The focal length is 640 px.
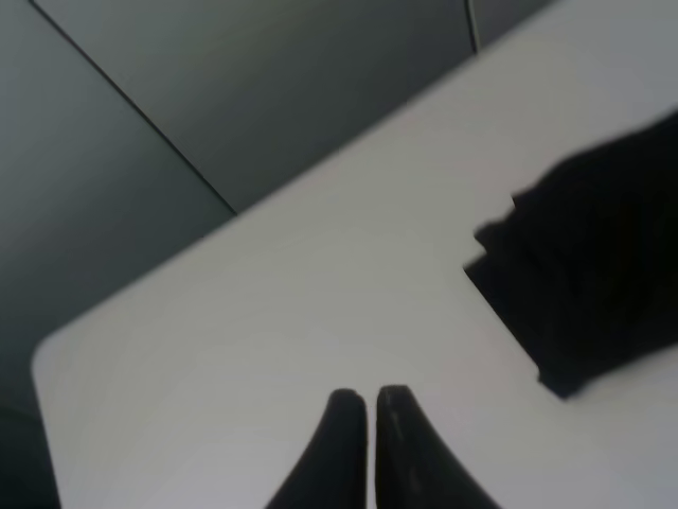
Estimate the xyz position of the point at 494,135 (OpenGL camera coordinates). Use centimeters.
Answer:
(15.6, 11.6, -64.6)

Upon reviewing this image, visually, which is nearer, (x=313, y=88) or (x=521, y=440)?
(x=521, y=440)

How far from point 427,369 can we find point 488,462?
0.092 meters

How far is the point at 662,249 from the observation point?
515 mm

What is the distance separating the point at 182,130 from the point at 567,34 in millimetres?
431

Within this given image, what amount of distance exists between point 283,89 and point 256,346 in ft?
1.004

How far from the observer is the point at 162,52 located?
25.76 inches

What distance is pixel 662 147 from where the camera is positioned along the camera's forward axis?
555 millimetres

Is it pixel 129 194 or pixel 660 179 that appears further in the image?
pixel 129 194

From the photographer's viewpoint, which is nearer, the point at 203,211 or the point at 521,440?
the point at 521,440

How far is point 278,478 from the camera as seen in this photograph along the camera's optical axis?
57.1 cm

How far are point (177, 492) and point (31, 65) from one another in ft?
1.346

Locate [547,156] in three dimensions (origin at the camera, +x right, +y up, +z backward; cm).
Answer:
(20.0, 9.0, -62.0)

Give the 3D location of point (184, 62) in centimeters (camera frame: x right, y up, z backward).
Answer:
(-15.9, 19.6, -67.4)

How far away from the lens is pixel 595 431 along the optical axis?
20.11 inches

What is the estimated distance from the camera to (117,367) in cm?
67.0

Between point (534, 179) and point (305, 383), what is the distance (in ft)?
0.947

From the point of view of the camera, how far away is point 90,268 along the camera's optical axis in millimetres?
823

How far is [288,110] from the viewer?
78.1 centimetres

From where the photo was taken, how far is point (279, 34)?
28.06 inches

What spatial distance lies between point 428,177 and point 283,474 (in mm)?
315
